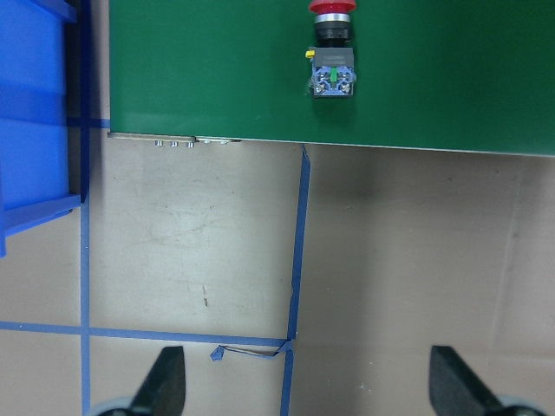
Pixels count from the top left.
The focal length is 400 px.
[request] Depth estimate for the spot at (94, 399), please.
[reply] 480 mm.
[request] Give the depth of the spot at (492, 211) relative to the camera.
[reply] 453 mm.
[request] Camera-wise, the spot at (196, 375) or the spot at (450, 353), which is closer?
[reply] The spot at (450, 353).
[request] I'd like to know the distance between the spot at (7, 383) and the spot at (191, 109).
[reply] 401 mm.
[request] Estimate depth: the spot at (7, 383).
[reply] 475 mm.
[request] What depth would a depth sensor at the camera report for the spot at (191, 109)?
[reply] 360 mm.
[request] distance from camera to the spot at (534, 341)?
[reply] 478 mm.
